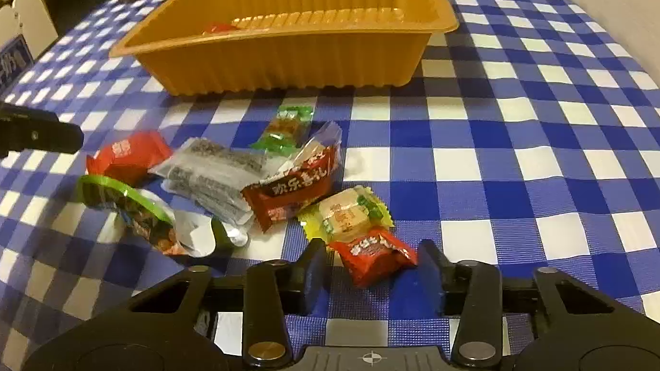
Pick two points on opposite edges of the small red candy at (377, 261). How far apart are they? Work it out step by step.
Physical size ≈ 2.2 cm
Endpoints: (365, 234), (384, 277)
Apparent size = √((384 - 365)² + (277 - 234)²) = 47 px
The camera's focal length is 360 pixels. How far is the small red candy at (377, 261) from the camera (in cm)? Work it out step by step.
Depth = focal length × physical size / apparent size = 360 × 2.2 / 47 = 16.9 cm
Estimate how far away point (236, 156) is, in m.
0.199
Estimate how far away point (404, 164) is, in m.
0.218
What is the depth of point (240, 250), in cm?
17.7
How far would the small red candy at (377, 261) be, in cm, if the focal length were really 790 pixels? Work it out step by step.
Depth = focal length × physical size / apparent size = 790 × 2.2 / 47 = 37.0 cm
